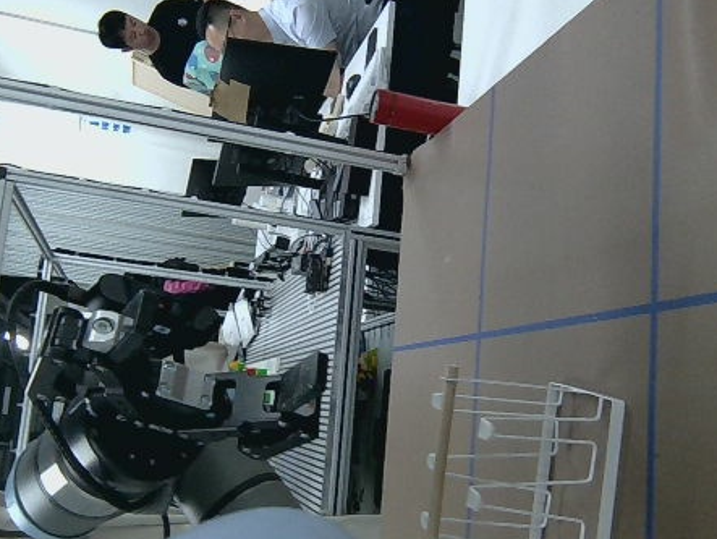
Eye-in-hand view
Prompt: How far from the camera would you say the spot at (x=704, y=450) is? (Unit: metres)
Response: about 0.675 metres

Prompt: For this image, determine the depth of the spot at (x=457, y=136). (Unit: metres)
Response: about 1.412 metres

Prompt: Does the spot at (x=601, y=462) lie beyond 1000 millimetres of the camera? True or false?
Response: false

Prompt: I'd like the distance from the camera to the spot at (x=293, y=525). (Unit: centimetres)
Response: about 17.5 centimetres

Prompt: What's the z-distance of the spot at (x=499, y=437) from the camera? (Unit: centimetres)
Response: about 105.8 centimetres

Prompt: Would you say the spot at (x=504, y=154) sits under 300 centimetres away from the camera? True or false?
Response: true

